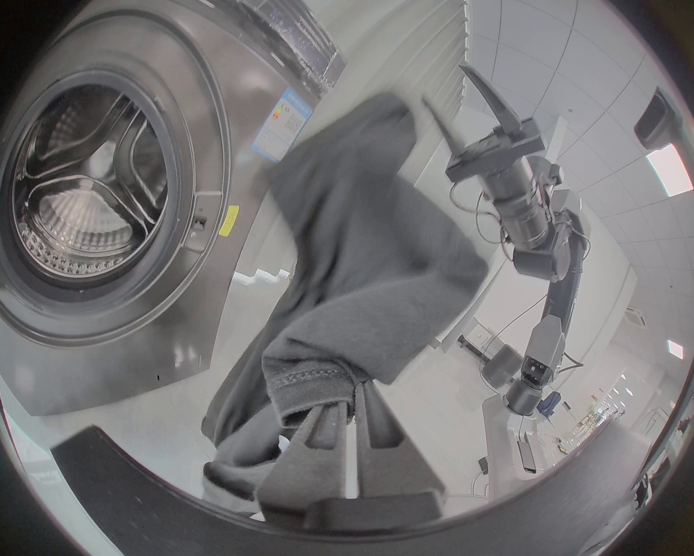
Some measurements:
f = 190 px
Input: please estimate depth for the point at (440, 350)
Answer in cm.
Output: 168.5
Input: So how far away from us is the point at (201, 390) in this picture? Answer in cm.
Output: 39.9
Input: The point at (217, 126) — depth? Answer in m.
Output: 0.171
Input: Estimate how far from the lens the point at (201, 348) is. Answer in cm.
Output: 38.2
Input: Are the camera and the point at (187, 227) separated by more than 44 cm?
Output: no
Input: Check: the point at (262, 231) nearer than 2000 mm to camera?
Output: yes
